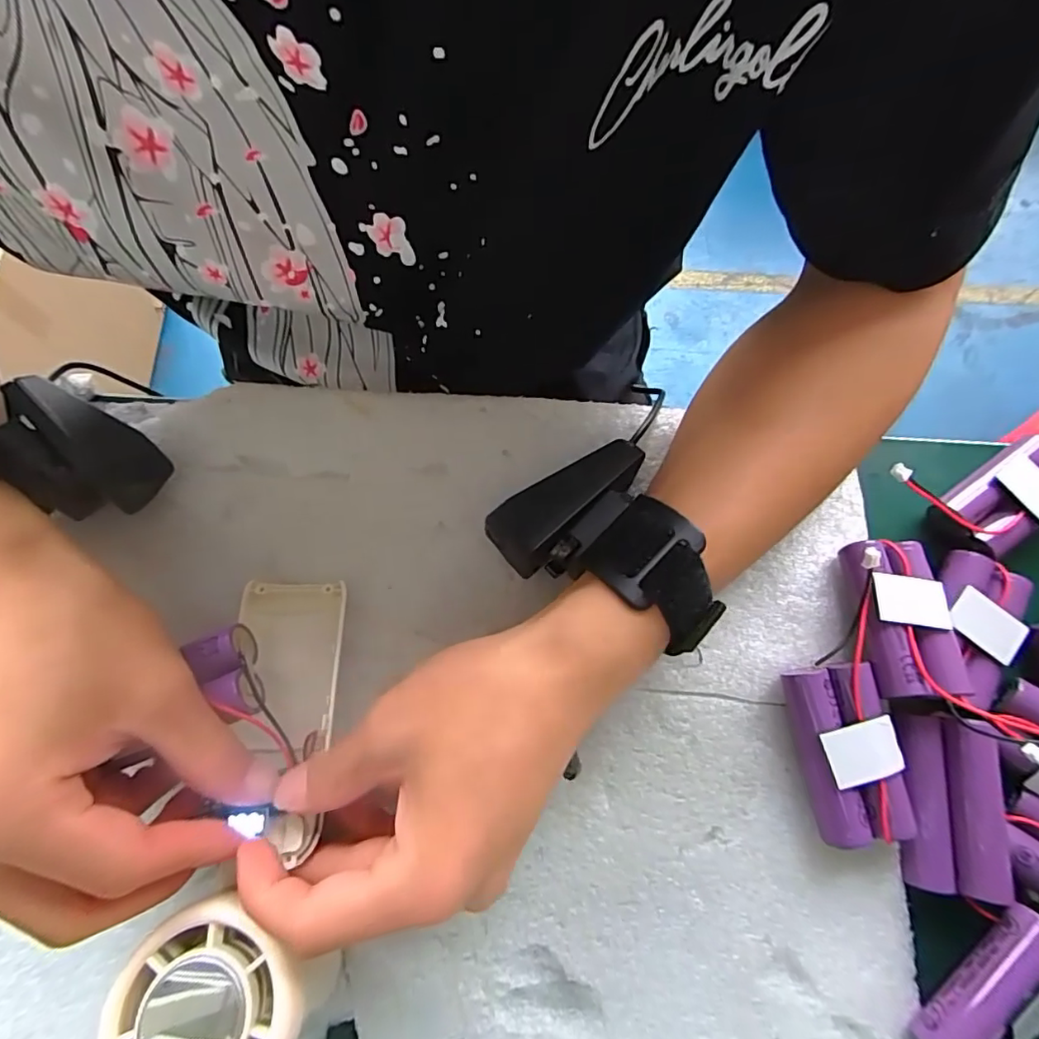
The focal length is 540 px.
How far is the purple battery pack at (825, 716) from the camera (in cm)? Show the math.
Opposite edges: (817, 668), (868, 845)
Actual span: about 7.5 cm
Apparent span = sqrt((868 - 817)^2 + (845 - 668)^2) = 184 px
Depth = focal length * actual span / apparent span = 540 * 7.5 / 184 = 22.0 cm
